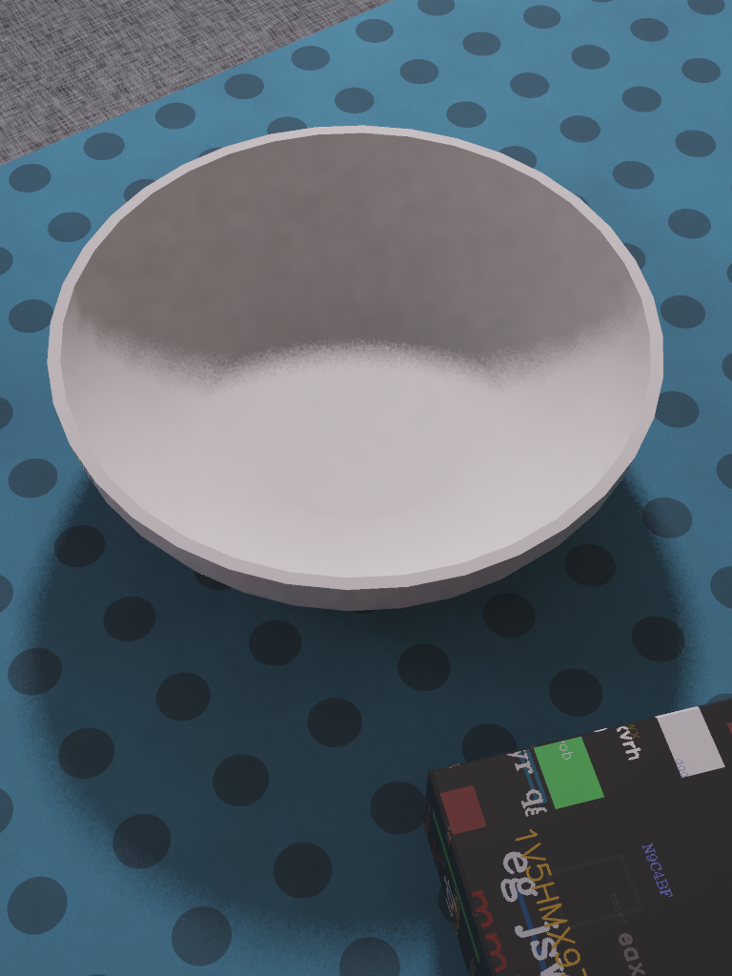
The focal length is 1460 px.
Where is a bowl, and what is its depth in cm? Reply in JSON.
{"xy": [355, 365], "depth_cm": 38.8}
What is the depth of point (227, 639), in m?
0.34
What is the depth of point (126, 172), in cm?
43.6
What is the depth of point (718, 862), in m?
0.28
